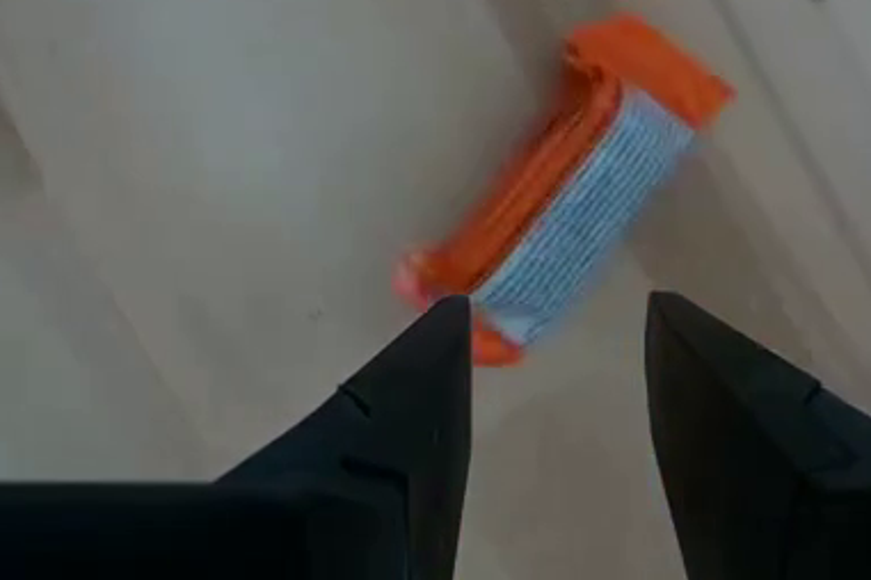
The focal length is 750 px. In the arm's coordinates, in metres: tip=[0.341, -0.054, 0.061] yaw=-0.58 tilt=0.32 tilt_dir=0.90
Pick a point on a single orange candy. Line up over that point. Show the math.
Single orange candy: at (579, 206)
Going straight down, the gripper lands at: (512, 270)
Offset right in the image ≈ 0.015 m
Offset up in the image ≈ 0.014 m
Image right, in the arm's axes = (cos(yaw), sin(yaw)) = (cos(-0.58), sin(-0.58)) = (0.836, -0.548)
Image up, in the arm's axes = (-sin(yaw), cos(yaw)) = (0.548, 0.836)
Move = offset right · image right + offset up · image up = 0.015 · (0.836, -0.548) + 0.014 · (0.548, 0.836) = (0.020, 0.003) m
New position = tip + move = (0.341, -0.054) + (0.020, 0.003) = (0.361, -0.051) m
Length of the move = √(0.020² + 0.003²) = 0.02022 m
Lined up already (within 0.02 m)? 0.02022 ≥ 0.02, so no
